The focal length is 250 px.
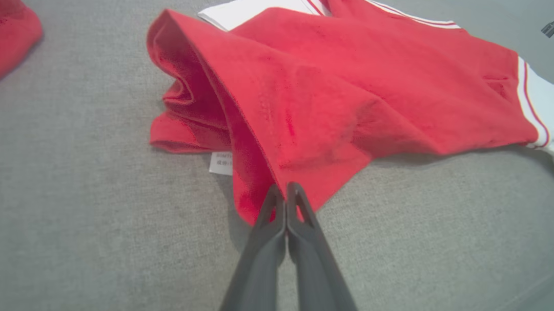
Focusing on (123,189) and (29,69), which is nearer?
(123,189)

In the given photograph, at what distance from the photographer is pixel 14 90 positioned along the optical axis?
0.498 feet

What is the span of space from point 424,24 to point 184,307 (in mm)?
338

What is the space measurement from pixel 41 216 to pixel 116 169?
0.039 meters

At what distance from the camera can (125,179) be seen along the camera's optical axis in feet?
0.446

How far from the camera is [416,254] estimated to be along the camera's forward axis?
6.11 inches

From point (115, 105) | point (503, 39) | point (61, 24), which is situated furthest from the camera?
point (503, 39)

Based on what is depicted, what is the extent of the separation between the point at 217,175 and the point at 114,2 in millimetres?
186

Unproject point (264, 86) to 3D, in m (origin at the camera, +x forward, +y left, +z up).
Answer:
(0.129, 0.006, 0.034)

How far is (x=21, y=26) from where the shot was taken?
0.548ft

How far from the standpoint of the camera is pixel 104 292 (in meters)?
0.111

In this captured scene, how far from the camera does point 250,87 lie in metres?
0.123

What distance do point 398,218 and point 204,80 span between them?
15.0 cm

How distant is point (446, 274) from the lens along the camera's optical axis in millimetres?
155

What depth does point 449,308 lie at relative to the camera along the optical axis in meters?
0.147

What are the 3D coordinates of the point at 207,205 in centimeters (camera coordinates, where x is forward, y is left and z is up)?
(13.8, 3.8, -2.8)

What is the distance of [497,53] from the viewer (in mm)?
273

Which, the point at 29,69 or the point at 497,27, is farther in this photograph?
the point at 497,27

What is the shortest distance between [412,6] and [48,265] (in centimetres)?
46.6

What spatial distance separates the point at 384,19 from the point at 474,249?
22.6 cm

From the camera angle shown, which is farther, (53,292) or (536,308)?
(536,308)

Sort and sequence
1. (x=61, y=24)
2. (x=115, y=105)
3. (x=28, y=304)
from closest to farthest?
(x=28, y=304), (x=115, y=105), (x=61, y=24)

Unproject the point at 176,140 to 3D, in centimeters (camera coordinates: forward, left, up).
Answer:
(14.8, 5.7, 0.8)
